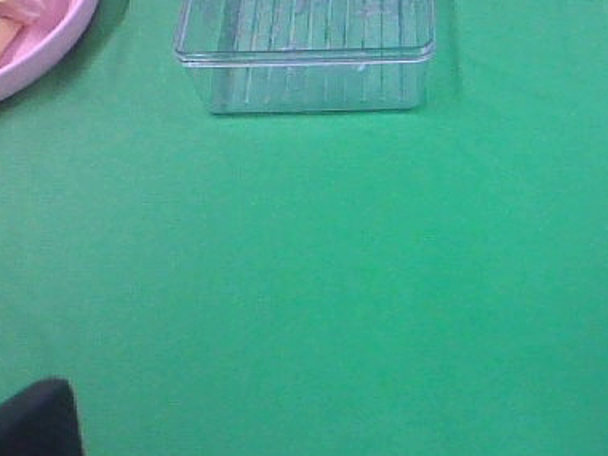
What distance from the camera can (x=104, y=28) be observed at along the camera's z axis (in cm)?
49.2

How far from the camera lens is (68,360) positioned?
1.218 ft

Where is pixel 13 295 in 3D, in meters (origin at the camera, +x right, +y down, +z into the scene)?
(-0.136, 0.032, 0.394)

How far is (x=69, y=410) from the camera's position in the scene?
0.396 ft

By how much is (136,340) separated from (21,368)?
0.167 feet

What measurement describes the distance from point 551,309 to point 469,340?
4.1cm

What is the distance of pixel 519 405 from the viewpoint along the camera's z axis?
1.096ft

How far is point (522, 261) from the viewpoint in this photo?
37.2 cm

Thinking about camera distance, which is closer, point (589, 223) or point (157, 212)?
point (589, 223)

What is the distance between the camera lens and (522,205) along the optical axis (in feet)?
1.28

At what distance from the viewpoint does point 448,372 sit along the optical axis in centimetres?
34.6

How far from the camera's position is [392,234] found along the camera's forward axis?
1.275 feet

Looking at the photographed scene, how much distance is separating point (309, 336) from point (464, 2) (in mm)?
235

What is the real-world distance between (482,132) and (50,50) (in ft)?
0.79

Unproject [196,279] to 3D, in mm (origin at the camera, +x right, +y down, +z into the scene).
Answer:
(-51, 24, 387)

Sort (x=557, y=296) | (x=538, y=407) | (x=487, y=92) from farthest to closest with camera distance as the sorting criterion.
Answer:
(x=487, y=92), (x=557, y=296), (x=538, y=407)

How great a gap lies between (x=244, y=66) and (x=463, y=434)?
20.6cm

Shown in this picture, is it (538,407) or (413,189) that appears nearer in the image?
(538,407)

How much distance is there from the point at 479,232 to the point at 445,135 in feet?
0.21

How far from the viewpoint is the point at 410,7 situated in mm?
476

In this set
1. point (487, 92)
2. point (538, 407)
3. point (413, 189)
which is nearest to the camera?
point (538, 407)

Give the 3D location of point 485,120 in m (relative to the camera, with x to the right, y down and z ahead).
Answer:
(0.097, -0.058, 0.422)
